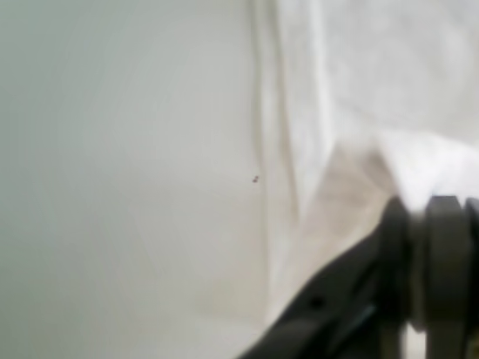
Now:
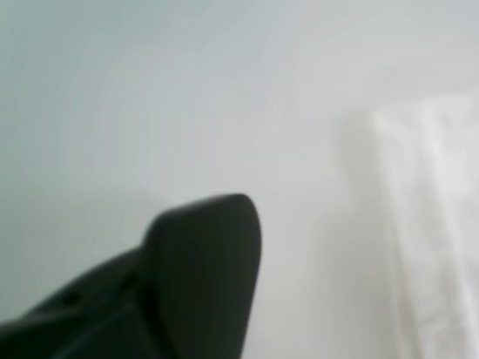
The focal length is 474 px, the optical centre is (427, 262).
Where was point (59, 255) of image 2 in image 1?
[35, 25]
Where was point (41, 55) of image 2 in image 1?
out of view
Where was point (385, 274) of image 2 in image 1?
[273, 47]
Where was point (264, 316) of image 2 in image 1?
[182, 70]
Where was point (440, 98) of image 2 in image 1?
out of view
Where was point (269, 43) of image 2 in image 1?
out of view
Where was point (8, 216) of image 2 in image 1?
out of view
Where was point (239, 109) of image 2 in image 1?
out of view
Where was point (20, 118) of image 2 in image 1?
out of view
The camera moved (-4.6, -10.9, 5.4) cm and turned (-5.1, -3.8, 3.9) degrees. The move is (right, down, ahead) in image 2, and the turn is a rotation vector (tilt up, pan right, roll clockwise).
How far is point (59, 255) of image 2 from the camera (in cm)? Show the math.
In image 1: (35, 25)
Lens distortion: too large to triangulate
Depth: about 15.3 cm
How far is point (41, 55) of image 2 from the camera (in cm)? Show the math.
In image 1: out of view, so can't triangulate
Depth: about 15.8 cm
